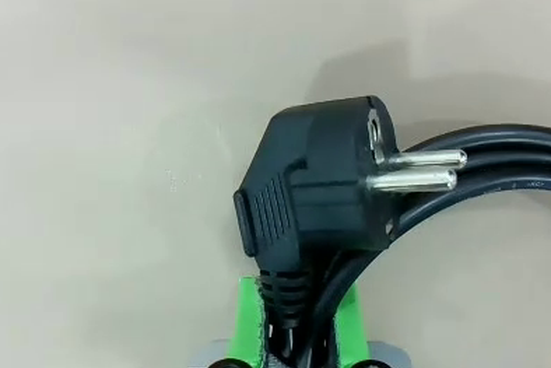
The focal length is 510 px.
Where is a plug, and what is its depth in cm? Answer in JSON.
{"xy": [327, 172], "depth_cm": 10.9}
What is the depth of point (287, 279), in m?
0.13
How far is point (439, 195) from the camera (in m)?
0.14
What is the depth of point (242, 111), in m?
0.15
